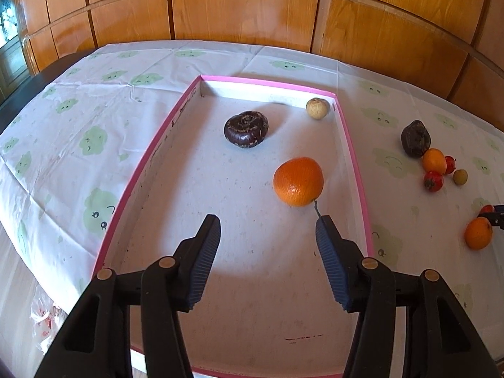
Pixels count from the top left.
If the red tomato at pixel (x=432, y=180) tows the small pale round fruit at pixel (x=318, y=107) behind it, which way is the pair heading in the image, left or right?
right

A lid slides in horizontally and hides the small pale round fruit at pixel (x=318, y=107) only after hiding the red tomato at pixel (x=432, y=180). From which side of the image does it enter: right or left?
right

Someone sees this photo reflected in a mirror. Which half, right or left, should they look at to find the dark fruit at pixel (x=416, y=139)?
left

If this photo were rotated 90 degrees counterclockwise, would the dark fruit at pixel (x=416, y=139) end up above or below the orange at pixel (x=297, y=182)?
above

